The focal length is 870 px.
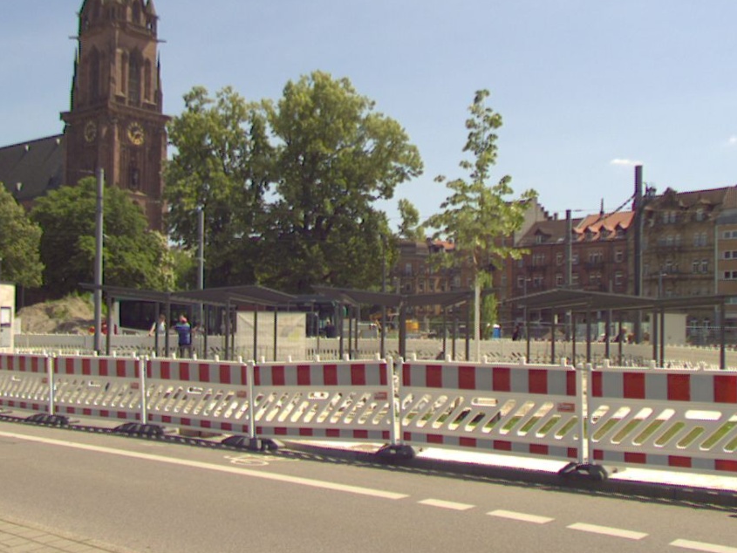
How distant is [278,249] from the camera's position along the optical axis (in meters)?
63.9

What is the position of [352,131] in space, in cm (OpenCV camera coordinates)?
(-138, -1108, 6860)

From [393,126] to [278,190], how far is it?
36.0 ft

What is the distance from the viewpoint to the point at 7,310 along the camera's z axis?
2802 centimetres

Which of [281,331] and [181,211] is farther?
[181,211]

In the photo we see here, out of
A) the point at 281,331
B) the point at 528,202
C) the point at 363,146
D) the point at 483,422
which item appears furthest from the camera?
the point at 363,146

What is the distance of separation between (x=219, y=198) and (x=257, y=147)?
9123 millimetres

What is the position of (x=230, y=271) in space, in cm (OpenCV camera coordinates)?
(-1017, -36, 6327)

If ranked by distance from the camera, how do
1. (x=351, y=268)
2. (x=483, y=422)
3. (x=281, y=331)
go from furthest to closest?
1. (x=351, y=268)
2. (x=281, y=331)
3. (x=483, y=422)

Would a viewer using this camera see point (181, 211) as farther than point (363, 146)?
No

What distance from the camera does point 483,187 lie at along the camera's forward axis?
15880mm

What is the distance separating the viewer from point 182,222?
6363cm

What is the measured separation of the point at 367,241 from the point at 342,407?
160ft

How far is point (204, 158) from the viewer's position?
68.1 meters

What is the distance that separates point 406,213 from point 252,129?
47.1ft

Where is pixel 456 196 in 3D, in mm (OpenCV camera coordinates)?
(1570, -1405, 16059)

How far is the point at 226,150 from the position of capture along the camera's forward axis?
239ft

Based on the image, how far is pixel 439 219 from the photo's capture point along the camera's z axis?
16.9 metres

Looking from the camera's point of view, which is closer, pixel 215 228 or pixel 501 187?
pixel 501 187

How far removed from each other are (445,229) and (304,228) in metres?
49.2

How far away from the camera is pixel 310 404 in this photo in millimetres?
16981

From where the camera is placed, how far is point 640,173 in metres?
30.7

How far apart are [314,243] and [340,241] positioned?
2047 mm
